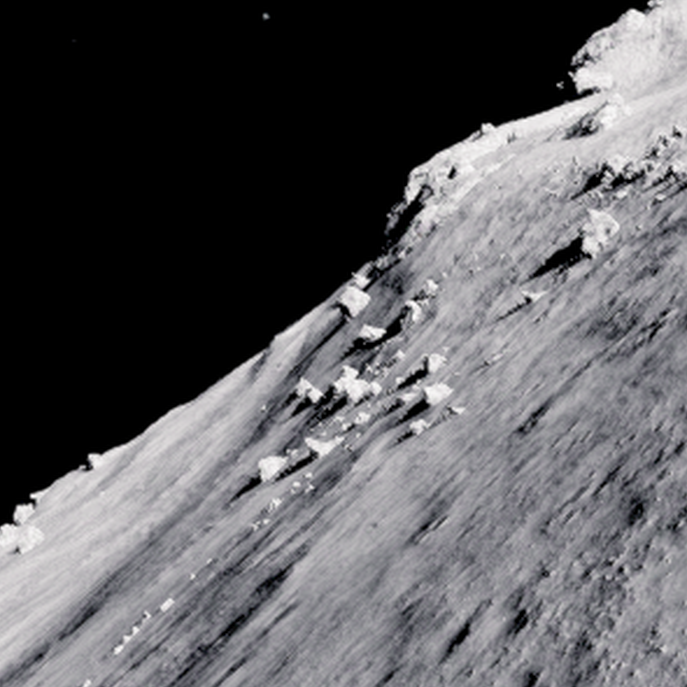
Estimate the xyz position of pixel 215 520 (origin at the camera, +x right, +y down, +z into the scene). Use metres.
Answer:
(-7.10, 9.11, 41.87)

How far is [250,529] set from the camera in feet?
102

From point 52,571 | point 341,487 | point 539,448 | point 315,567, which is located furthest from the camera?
point 52,571

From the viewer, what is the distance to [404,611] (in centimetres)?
1315

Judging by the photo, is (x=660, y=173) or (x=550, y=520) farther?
(x=660, y=173)

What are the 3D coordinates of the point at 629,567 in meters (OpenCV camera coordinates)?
(3.25, 2.47, 9.83)

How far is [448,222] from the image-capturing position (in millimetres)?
79793

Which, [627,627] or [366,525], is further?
[366,525]

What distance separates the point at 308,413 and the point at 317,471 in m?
25.6

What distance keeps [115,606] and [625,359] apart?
98.7 ft

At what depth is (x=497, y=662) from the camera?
388 inches

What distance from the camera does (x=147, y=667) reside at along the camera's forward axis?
850 inches

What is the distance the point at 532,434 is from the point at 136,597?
2536cm

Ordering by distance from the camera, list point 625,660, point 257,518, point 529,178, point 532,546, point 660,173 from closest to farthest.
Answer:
point 625,660
point 532,546
point 257,518
point 660,173
point 529,178

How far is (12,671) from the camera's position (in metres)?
44.9

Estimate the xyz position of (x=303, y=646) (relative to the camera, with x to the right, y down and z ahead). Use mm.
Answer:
(-836, 5296, 14786)

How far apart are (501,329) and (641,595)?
25.4 meters

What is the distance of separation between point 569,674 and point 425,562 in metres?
5.93

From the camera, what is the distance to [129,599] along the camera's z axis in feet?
123

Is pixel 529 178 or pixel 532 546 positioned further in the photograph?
pixel 529 178

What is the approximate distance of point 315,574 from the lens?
18.8 metres

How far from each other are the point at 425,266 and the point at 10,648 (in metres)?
45.8

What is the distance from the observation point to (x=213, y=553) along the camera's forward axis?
3215 centimetres
